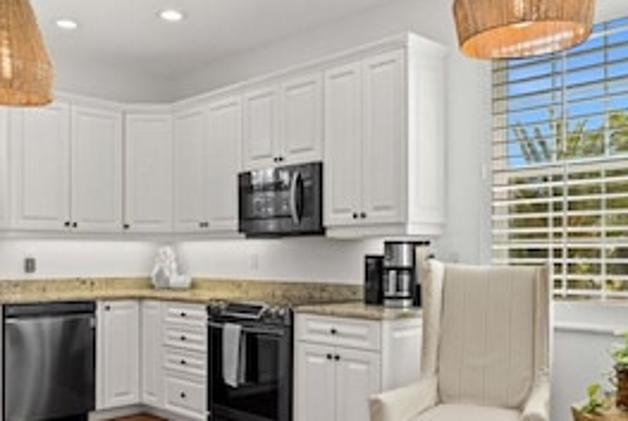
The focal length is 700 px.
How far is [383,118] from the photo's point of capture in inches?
155

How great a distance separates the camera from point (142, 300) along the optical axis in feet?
17.0

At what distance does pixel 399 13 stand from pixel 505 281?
1.95 m

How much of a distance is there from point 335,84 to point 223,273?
201cm

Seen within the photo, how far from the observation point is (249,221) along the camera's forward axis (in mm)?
4735

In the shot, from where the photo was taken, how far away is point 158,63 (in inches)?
233

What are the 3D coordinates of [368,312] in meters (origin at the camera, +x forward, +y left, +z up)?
(3.65, -0.29, -0.54)

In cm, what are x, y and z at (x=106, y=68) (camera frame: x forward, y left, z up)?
(589, 170, 114)

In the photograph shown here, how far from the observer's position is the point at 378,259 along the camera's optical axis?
415cm

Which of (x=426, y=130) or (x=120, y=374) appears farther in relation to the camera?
(x=120, y=374)

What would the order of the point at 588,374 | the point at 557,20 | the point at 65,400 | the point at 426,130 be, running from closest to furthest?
the point at 557,20 → the point at 588,374 → the point at 426,130 → the point at 65,400

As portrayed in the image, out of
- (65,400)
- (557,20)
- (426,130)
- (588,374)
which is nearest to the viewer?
(557,20)

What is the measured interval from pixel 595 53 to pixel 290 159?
75.4 inches

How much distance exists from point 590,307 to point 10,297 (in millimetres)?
3877

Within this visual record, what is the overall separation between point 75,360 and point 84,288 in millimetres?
870

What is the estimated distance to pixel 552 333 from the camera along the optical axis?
3.40 meters

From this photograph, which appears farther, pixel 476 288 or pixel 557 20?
pixel 476 288

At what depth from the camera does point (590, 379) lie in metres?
3.26

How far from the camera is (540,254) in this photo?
3.56 m

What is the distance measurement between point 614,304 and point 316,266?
6.77 feet

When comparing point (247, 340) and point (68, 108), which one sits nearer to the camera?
point (247, 340)

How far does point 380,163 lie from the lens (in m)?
3.93

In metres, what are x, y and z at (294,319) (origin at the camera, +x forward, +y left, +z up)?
(3.93, 0.11, -0.63)
